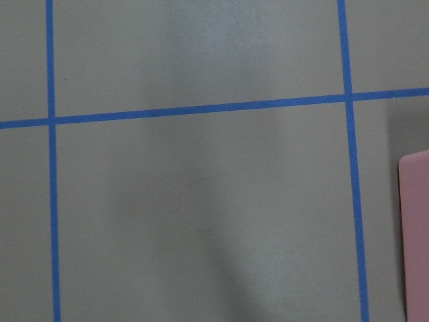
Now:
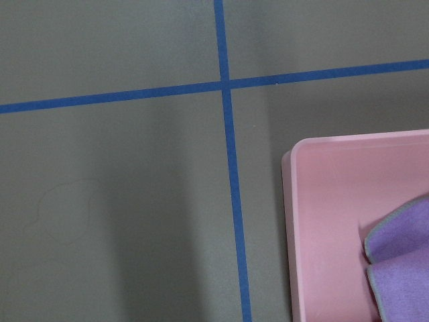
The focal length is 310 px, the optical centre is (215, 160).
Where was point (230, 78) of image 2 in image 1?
[354, 91]
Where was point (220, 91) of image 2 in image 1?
[343, 103]
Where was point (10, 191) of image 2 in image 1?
[154, 183]
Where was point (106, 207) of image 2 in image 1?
[239, 200]
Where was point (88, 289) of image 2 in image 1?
[221, 273]
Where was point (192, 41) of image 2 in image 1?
[319, 60]
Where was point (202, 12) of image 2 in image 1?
[329, 35]
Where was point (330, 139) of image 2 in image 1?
out of view
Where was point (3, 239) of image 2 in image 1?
[145, 225]
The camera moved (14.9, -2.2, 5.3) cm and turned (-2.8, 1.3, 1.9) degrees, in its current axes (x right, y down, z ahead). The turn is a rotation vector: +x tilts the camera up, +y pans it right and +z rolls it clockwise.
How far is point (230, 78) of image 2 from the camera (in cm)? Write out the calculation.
Same point in image 1: (354, 91)
Lens distortion: small
Corrected for the turn = (354, 91) rotated by (2.8, -1.3, -1.9) degrees = (345, 71)
Shift in x = 345 − 230 = 115 px
Pixels from centre = 345 − 215 = 130 px
Depth = (focal length × move right − pixels from centre × move ahead) / shift = (310 × 14.9 − 130 × 5.3) / 115 = (4619 − 689) / 115 = 3930 / 115 = 34.2 cm
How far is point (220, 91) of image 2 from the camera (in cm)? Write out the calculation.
Same point in image 1: (343, 103)
Lens distortion: small
Corrected for the turn = (343, 103) rotated by (2.8, -1.3, -1.9) degrees = (334, 84)
Shift in x = 334 − 220 = 114 px
Pixels from centre = 334 − 215 = 119 px
Depth = (focal length × move right − pixels from centre × move ahead) / shift = (310 × 14.9 − 119 × 5.3) / 114 = (4619 − 630.7) / 114 = 3988.3 / 114 = 35.0 cm
